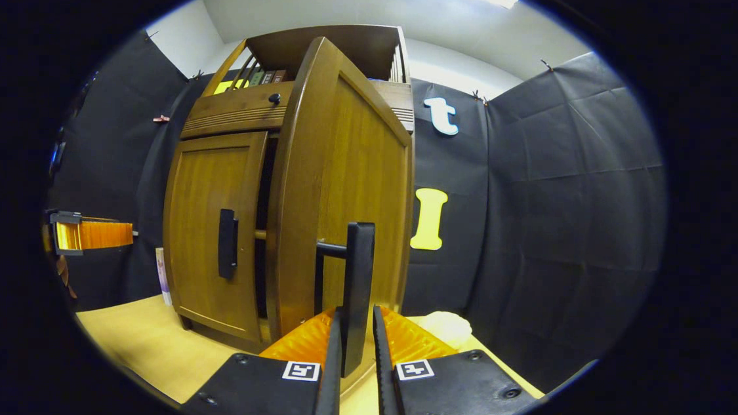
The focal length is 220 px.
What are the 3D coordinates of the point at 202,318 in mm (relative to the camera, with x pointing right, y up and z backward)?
(-413, -318, -330)

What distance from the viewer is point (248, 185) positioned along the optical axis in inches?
13.80

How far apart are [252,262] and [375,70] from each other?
927 mm

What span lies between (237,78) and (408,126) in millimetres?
716

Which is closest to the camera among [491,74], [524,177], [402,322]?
[402,322]

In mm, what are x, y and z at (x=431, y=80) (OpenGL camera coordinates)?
(450, 1002, -1170)

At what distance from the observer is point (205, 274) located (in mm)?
332

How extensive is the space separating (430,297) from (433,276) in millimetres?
142

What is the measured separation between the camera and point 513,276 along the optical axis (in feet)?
2.53

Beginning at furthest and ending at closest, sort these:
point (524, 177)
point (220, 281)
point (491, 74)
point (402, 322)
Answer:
point (491, 74), point (524, 177), point (220, 281), point (402, 322)

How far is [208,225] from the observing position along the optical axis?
1.108 ft

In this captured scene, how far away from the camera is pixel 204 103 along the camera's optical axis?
364 millimetres

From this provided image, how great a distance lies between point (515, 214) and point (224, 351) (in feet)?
4.16

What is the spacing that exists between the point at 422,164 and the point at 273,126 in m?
0.78

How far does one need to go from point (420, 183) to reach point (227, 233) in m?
0.86

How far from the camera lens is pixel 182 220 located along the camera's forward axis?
33.1cm

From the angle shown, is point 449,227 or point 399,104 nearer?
point 399,104

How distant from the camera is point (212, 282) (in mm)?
333

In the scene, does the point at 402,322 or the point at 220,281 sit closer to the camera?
the point at 402,322

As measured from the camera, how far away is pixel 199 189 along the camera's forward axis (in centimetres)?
34.2

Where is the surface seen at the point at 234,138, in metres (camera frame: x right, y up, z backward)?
(-0.281, 0.170, -0.356)

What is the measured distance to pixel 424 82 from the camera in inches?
42.63

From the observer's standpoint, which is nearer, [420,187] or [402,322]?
[402,322]
